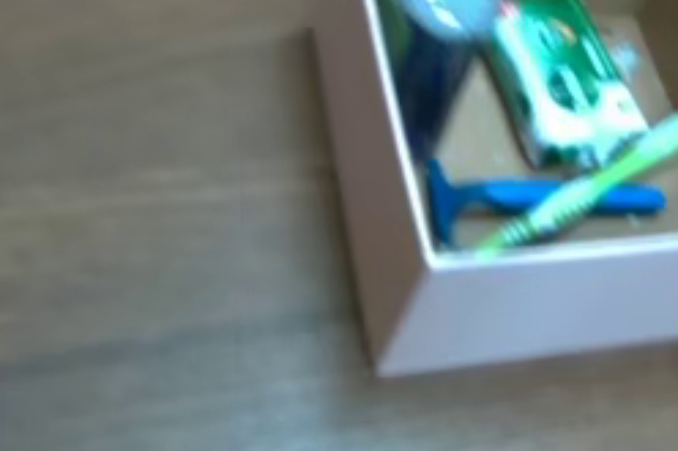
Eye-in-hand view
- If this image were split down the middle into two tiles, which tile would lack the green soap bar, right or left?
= left
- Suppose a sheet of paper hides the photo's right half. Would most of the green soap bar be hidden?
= yes
